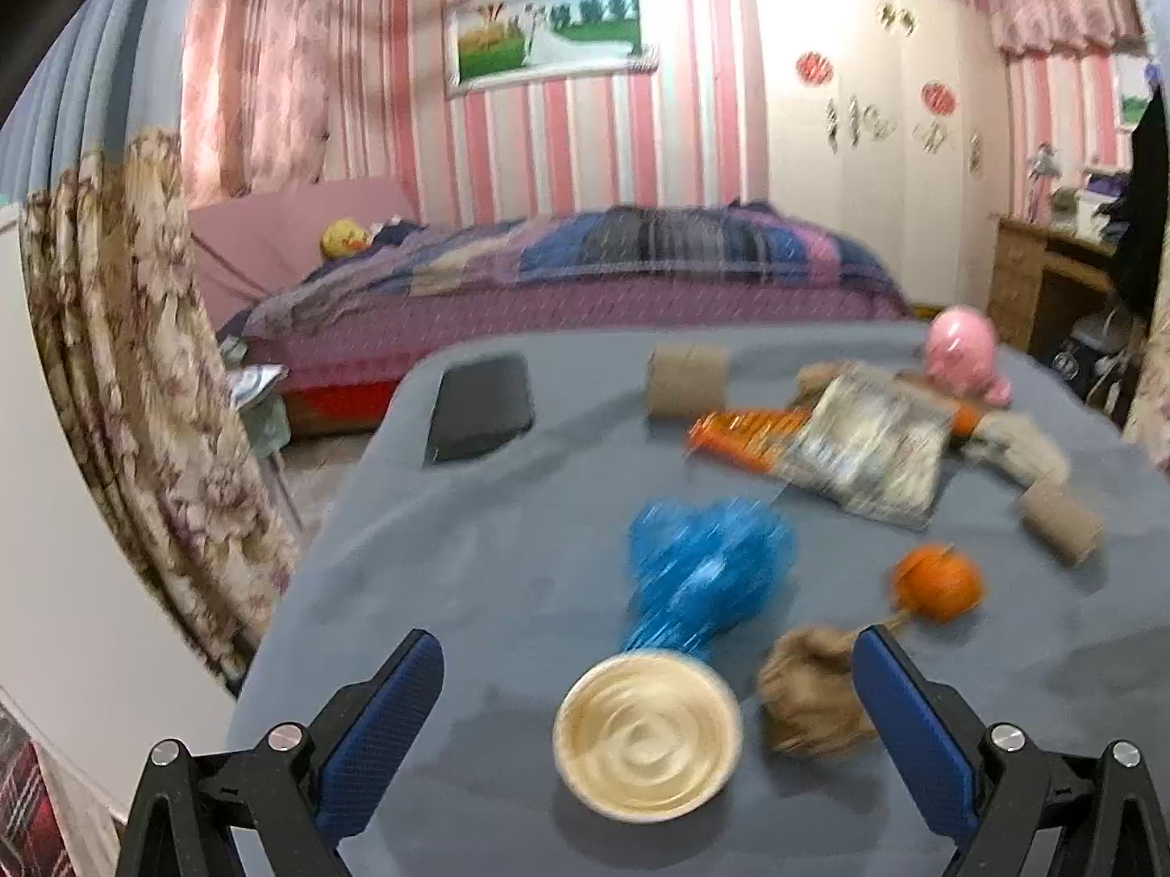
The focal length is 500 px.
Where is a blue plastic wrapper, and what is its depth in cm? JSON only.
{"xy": [710, 575], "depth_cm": 18.6}
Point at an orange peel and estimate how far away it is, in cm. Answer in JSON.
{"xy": [940, 583], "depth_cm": 19.5}
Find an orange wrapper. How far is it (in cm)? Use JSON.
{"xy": [747, 438], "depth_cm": 32.7}
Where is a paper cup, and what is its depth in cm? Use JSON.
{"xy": [647, 737], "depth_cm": 16.3}
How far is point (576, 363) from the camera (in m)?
0.458
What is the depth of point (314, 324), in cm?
120.9
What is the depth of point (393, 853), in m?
0.127
